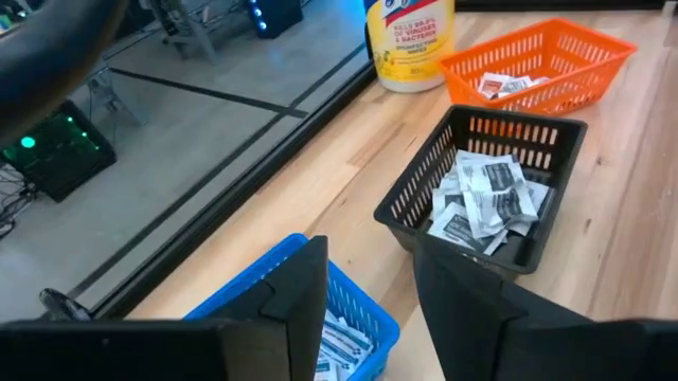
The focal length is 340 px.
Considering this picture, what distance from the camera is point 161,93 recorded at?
3219 millimetres

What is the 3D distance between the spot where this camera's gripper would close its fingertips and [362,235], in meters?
0.21

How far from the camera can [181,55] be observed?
12.815 ft

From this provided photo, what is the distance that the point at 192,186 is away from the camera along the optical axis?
201.6 centimetres

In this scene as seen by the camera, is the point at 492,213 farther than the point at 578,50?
No

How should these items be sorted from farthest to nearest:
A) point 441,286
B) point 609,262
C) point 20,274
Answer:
1. point 20,274
2. point 609,262
3. point 441,286

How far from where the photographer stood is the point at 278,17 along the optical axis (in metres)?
3.47

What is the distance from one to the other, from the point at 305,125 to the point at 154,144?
2496 mm

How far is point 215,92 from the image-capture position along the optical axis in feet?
9.57

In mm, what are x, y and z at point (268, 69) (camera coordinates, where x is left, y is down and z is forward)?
(632, -1081, 2975)

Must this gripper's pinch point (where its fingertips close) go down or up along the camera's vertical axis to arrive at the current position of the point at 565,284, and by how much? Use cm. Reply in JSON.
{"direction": "down", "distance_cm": 4.6}

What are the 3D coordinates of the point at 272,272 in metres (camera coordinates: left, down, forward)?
(0.016, 0.018, 0.078)

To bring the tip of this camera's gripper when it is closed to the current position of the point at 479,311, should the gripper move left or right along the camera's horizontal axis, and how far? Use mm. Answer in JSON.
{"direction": "right", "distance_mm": 17}

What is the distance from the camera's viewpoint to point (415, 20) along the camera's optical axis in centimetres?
39.9

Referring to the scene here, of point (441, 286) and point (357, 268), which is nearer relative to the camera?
point (441, 286)

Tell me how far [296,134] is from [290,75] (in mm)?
2492

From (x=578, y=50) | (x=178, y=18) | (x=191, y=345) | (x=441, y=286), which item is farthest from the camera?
(x=178, y=18)

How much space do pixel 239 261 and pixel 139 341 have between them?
0.32m

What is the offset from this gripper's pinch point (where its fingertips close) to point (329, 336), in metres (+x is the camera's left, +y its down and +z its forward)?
(0.017, 0.072, 0.109)

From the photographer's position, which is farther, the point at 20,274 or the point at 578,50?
the point at 20,274

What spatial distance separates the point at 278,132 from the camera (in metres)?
2.19

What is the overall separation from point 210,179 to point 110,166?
101.8 cm

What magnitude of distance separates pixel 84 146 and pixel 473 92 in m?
2.78

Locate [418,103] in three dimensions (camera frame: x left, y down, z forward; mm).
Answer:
(-102, -119, 450)

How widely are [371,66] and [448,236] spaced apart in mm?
331

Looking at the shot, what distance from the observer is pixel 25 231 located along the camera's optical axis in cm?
214.4

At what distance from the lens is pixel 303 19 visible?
3.69 metres
